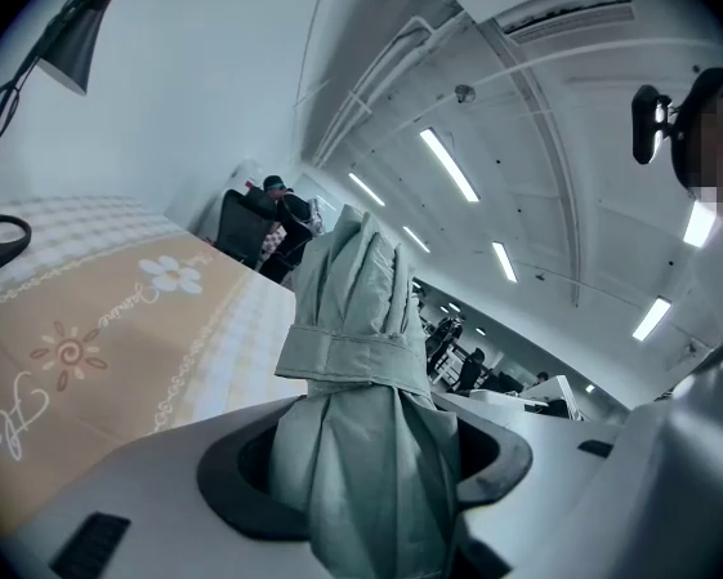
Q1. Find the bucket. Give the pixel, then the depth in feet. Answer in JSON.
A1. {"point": null, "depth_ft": null}

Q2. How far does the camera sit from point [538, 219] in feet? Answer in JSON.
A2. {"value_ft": 8.2}

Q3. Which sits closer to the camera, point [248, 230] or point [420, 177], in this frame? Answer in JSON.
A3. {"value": "point [248, 230]"}

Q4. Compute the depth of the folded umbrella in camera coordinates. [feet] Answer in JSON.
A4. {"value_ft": 0.3}

